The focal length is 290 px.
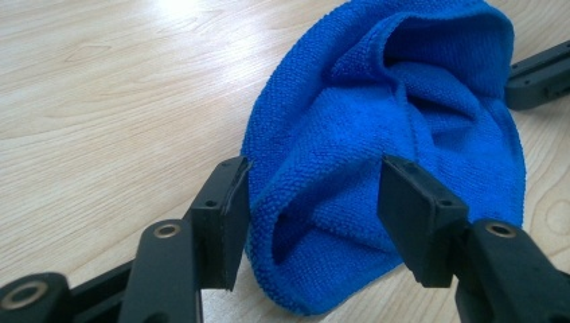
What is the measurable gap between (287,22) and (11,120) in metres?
0.206

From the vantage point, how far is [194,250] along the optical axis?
0.204 feet

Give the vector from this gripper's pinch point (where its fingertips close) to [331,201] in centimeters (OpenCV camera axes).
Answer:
(0.9, 0.9, 0.8)

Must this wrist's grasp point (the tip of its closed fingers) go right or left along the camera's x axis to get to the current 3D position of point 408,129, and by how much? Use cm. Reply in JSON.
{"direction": "right", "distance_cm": 4.3}

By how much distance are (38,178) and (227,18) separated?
185 mm

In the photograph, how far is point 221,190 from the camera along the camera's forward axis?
0.077 meters

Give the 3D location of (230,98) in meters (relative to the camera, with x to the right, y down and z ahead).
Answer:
(-0.036, -0.041, 0.191)

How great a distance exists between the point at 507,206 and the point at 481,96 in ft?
0.243

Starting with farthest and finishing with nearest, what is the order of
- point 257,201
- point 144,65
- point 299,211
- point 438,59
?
point 144,65, point 438,59, point 299,211, point 257,201

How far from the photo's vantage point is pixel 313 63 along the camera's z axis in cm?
13.2

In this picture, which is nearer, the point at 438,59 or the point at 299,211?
the point at 299,211

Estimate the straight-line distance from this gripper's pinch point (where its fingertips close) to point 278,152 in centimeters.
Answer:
1.6

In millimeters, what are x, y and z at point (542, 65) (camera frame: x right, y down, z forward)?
(166, -62, 187)

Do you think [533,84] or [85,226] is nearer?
[85,226]

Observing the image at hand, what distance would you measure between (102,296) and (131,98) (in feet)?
0.505

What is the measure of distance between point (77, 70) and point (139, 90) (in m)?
0.051

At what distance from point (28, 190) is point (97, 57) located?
0.367 feet

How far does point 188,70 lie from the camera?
0.206m

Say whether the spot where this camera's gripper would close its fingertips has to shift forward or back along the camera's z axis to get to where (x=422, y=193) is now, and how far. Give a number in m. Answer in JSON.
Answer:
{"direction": "back", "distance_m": 0.040}

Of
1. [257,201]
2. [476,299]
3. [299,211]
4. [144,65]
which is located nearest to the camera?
[476,299]

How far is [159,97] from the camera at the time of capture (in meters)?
0.188

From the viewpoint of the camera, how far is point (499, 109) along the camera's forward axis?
18.0 centimetres

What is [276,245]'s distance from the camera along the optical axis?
0.120m

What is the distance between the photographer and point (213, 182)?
0.082 m

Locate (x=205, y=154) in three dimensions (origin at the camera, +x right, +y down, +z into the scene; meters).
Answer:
(-0.045, -0.004, 0.163)

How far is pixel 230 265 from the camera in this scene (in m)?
0.075

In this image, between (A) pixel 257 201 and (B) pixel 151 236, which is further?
(A) pixel 257 201
